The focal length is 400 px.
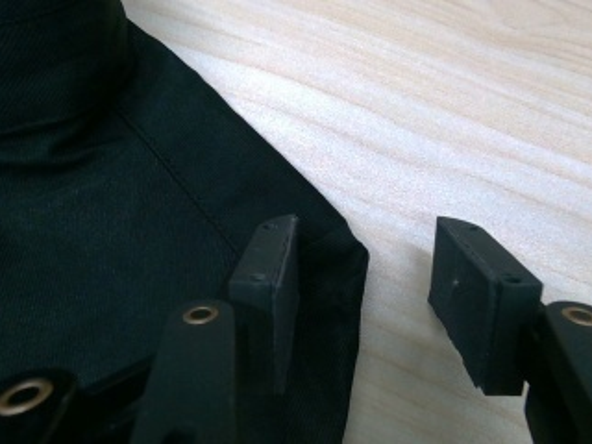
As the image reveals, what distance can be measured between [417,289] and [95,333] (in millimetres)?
80

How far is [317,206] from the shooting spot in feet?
0.383

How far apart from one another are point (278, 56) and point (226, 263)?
78 mm

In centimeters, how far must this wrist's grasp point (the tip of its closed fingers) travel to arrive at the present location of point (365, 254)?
0.3

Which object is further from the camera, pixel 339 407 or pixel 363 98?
pixel 363 98

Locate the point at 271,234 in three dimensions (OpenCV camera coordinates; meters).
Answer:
(-0.005, 0.003, 0.087)

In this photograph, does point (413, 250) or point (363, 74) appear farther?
point (363, 74)

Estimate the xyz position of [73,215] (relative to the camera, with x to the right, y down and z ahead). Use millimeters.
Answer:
(-64, -2, 122)

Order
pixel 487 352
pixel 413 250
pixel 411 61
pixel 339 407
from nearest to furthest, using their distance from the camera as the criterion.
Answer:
1. pixel 487 352
2. pixel 339 407
3. pixel 413 250
4. pixel 411 61

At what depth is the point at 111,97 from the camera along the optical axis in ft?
0.438

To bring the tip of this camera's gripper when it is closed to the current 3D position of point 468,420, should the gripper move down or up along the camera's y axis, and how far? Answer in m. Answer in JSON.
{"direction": "down", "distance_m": 0.043}

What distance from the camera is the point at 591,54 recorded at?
126 mm

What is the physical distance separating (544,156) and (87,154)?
140mm

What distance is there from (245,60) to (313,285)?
86 mm

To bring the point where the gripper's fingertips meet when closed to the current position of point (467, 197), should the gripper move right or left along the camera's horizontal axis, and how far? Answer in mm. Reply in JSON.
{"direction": "right", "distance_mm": 32}

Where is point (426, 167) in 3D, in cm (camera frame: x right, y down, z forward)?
(4.0, -1.7, 11.9)

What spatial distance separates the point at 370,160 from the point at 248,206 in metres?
0.040

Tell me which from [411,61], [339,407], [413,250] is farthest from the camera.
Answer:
[411,61]

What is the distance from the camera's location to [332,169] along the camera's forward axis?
0.400ft

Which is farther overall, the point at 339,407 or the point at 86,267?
the point at 86,267

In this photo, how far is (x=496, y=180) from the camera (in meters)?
0.115

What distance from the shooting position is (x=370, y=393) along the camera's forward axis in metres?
0.101

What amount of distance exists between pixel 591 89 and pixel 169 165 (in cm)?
13.6

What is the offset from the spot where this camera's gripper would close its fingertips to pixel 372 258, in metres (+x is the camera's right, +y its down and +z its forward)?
(0.003, 0.004, 0.001)

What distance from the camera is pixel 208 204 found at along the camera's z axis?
121 millimetres

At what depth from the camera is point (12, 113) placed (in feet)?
0.394

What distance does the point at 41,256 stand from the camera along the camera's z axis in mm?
117
